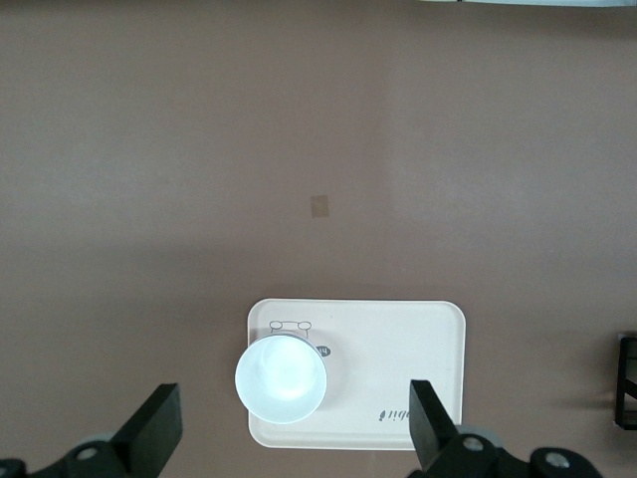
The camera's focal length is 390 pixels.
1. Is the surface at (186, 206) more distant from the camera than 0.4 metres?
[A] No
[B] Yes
B
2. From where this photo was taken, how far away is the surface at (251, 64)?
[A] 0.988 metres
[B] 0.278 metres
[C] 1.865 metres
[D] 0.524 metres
D
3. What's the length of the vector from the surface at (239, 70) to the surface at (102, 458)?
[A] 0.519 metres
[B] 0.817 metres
A
